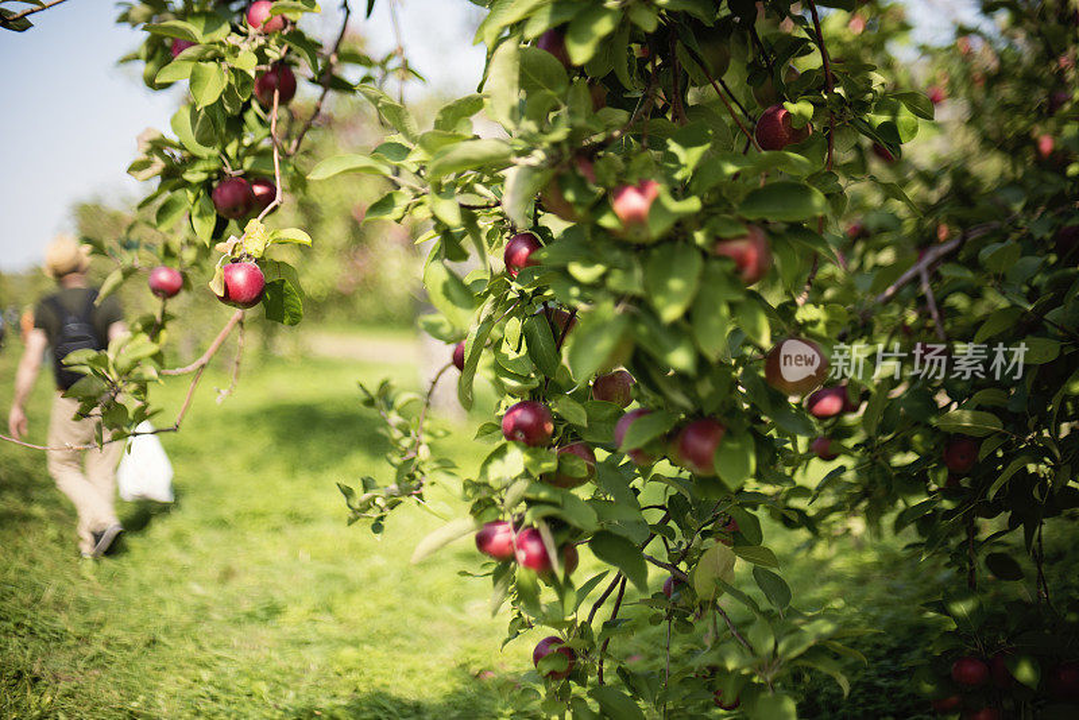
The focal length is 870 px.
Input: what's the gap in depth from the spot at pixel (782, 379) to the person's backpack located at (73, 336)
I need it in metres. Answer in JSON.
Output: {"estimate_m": 2.52}
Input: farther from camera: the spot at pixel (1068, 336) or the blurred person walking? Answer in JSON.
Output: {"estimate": "blurred person walking"}
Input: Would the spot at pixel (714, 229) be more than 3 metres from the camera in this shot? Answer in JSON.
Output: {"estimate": false}
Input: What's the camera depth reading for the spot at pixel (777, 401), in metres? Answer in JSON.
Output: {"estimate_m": 2.17}
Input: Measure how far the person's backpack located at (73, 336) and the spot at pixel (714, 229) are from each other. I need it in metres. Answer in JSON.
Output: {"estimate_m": 4.03}
